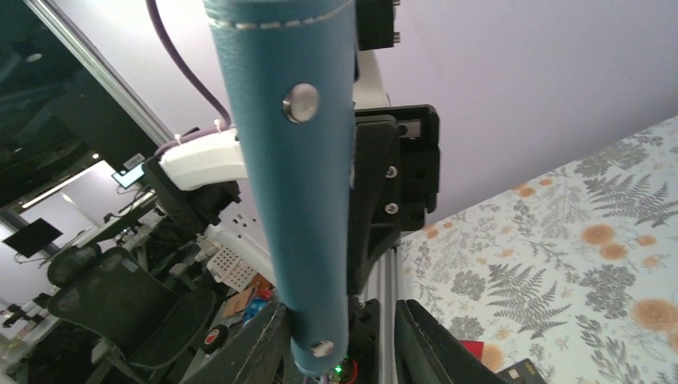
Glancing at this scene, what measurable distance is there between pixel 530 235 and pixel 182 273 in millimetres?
2214

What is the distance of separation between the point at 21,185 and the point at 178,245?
1617 mm

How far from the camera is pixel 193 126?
2.438 ft

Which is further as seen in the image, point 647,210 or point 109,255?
point 109,255

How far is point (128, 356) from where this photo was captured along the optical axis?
1.980 metres

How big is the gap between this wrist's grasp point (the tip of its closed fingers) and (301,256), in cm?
2.9

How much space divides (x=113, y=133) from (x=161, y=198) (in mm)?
550

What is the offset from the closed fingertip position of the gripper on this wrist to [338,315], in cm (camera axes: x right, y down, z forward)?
(-0.2, -0.1, -0.1)

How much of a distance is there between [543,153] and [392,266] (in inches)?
15.27

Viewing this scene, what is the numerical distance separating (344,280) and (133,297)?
253.2cm

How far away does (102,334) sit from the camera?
6.369 ft

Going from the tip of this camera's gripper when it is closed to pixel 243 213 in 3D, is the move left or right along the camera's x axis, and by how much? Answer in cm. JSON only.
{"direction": "left", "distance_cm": 14.4}

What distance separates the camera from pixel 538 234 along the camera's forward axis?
0.576 m

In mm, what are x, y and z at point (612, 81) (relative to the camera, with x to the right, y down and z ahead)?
(496, -207, 619)

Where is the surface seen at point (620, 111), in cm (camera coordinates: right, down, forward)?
(53.0, -15.8, 64.2)

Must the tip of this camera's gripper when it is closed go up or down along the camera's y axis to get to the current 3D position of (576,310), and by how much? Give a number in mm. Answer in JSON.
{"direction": "down", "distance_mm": 115}

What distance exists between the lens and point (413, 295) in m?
0.633

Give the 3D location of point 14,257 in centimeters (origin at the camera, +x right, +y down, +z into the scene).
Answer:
(-259.2, 49.4, 270.7)

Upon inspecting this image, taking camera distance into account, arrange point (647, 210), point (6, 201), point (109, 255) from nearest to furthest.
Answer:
point (647, 210) → point (109, 255) → point (6, 201)

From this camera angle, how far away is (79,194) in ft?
11.892

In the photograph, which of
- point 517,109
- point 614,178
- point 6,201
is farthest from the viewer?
point 6,201

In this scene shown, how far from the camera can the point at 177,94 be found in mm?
713

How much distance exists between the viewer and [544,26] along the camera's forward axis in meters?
0.587

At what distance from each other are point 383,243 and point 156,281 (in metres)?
2.565

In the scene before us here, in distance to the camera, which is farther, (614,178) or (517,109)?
(517,109)

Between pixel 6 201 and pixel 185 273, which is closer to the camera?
pixel 185 273

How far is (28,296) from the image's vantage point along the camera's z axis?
9.024ft
